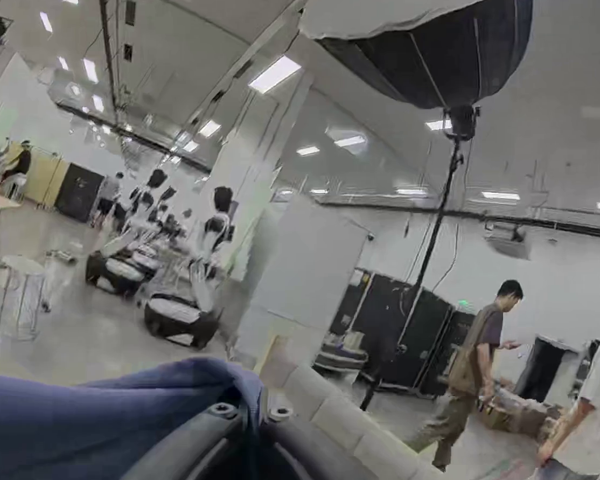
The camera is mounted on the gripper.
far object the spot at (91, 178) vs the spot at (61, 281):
the spot at (91, 178)
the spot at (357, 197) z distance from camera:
26.9 feet
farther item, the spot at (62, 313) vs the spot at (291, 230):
the spot at (291, 230)
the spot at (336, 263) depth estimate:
10.7 feet
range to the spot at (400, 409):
10.9 feet
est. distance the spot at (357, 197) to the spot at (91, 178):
21.9 feet
